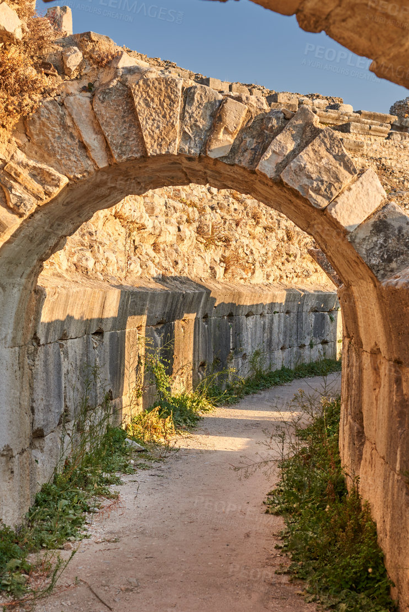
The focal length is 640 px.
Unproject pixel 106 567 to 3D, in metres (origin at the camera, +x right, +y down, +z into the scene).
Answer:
(-0.74, 1.98, 4.74)

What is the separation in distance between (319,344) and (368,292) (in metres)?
13.6

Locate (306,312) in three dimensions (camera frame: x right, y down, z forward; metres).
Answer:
(2.63, 0.17, 16.86)

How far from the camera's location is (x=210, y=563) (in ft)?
16.0

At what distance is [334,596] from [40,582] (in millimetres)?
2035

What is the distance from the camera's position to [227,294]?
12.7 metres

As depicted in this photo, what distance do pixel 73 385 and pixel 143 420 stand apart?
8.14 ft

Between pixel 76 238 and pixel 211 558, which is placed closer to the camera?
pixel 211 558

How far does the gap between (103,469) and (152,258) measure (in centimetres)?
514

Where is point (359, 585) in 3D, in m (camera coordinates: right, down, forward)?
(1.02, 1.84, 4.16)

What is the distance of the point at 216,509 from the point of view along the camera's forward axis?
6.21 m

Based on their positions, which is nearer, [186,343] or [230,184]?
[230,184]

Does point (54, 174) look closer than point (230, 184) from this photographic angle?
Yes

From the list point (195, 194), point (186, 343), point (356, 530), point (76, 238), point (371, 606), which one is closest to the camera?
point (371, 606)

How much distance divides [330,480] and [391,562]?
193cm

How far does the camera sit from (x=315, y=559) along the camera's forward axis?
15.7 feet

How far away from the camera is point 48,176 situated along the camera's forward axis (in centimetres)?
425

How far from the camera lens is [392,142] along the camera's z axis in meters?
10.8

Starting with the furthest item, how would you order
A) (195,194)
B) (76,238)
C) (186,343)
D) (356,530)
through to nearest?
(195,194) > (186,343) > (76,238) > (356,530)

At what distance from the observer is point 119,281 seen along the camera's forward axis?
9.08 meters

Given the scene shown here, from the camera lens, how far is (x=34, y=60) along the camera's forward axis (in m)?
4.45

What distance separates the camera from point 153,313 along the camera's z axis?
374 inches

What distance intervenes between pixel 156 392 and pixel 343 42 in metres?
8.11
